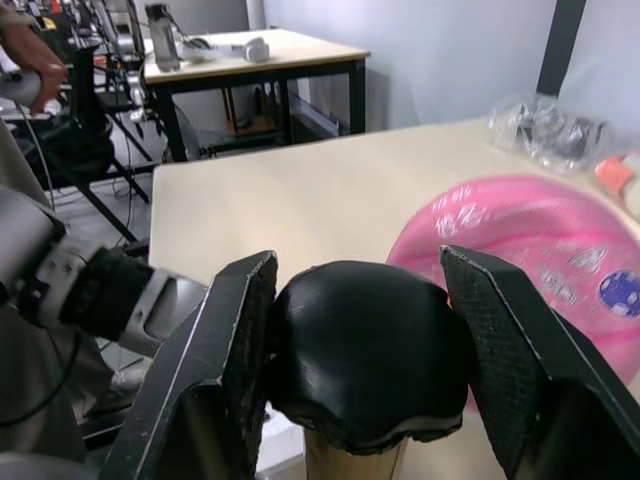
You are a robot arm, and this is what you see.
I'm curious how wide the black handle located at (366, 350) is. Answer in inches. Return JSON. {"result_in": 1.6}
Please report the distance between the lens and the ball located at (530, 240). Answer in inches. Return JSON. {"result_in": 9.1}
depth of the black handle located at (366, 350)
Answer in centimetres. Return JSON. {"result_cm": 7.3}
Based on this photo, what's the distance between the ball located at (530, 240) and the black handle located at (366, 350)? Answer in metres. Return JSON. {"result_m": 0.198}
